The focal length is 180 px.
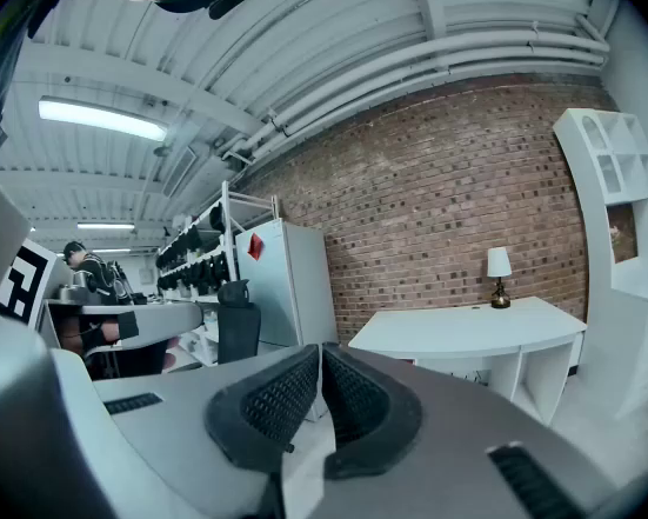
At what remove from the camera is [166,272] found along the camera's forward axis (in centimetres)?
242.5

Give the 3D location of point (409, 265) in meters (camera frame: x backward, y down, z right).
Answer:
(-1.252, 0.048, 0.640)

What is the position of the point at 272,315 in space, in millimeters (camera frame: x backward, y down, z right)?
(-1141, 379, -344)

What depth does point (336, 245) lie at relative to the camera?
1530 millimetres

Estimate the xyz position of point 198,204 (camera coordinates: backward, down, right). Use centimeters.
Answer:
(-247.7, -88.7, -206.7)

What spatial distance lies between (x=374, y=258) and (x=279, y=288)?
2.505ft

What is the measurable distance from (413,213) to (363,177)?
504 millimetres

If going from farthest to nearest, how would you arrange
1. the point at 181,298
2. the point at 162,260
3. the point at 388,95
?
the point at 162,260 > the point at 181,298 > the point at 388,95

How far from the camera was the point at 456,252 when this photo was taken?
1.083 metres

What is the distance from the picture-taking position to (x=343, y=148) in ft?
4.689

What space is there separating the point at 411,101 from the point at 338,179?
952mm

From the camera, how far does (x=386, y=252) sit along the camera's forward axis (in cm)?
133.0

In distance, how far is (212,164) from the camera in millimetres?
1672

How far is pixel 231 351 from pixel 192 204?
8.528 ft

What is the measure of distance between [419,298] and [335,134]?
160.3cm

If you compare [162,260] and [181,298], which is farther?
[162,260]

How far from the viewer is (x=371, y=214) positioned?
1368mm

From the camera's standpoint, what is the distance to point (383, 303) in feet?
4.472

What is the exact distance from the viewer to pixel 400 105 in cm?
114.2

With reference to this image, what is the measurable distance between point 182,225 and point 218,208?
1269 mm

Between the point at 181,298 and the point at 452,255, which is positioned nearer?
the point at 452,255

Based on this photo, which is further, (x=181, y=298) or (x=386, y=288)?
(x=181, y=298)

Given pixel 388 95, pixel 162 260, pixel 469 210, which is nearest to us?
pixel 469 210
